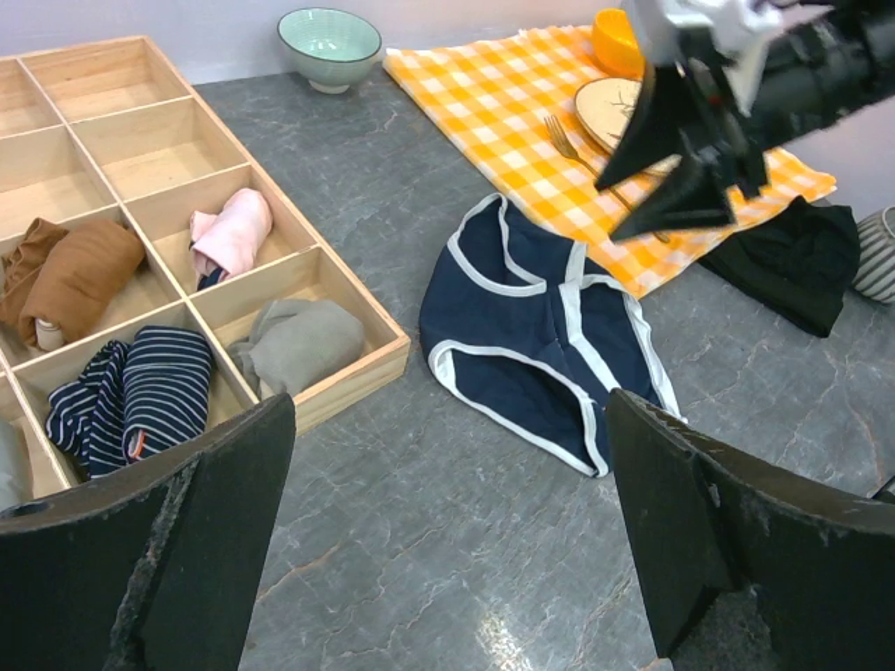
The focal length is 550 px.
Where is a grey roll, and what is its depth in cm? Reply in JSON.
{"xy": [874, 280], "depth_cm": 58.3}
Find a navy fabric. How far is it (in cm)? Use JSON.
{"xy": [536, 359], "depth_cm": 45.3}
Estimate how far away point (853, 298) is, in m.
0.610
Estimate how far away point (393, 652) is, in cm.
32.7
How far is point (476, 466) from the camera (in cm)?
40.6
